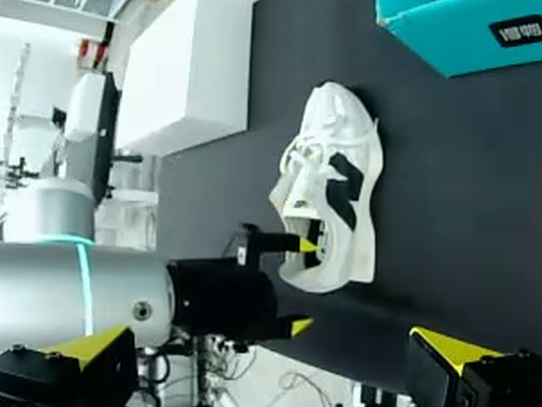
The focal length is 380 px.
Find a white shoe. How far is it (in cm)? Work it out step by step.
Position in the image: (332, 164)
Edge pixels: (316, 293), (334, 84)
Apparent size = sqrt((334 - 316)^2 + (293 - 84)^2) = 210 px
Physical size: about 27.7 cm
Depth = focal length * physical size / apparent size = 380 * 27.7 / 210 = 50.1 cm
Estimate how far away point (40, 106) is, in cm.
406.2
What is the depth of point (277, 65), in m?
0.681
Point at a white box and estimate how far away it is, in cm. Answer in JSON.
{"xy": [189, 63], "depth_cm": 64.4}
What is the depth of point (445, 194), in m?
0.424
